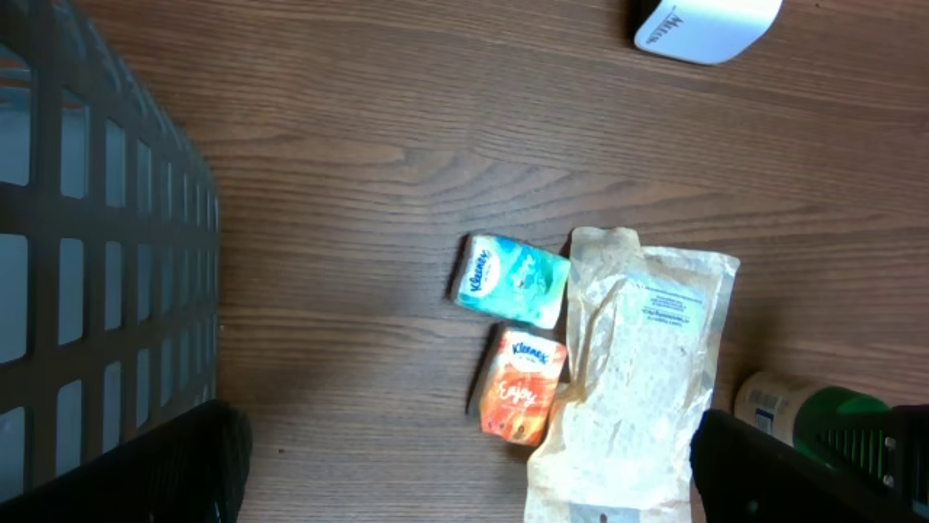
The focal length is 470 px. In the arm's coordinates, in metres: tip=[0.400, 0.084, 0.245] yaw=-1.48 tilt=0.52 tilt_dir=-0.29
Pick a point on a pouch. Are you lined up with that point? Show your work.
Pouch: at (639, 379)
Spot straight below the gripper: (393, 315)
Error right in the image ≈ 0.174 m
Error up in the image ≈ -0.043 m
Image right, in the arm's axes = (cos(yaw), sin(yaw)) = (cos(-1.48), sin(-1.48)) = (0.091, -0.996)
Image up, in the arm's axes = (-sin(yaw), cos(yaw)) = (0.996, 0.091)
Move = error right × image right + error up × image up = 0.174 × (0.091, -0.996) + (-0.043) × (0.996, 0.091) = (-0.027, -0.177) m
New position = tip + move = (0.400, 0.084) + (-0.027, -0.177) = (0.373, -0.093) m
Length of the move = √((-0.027)² + (-0.177)²) = 0.179 m
Lined up (within 0.02 m)? 0.179 ≥ 0.02, so no
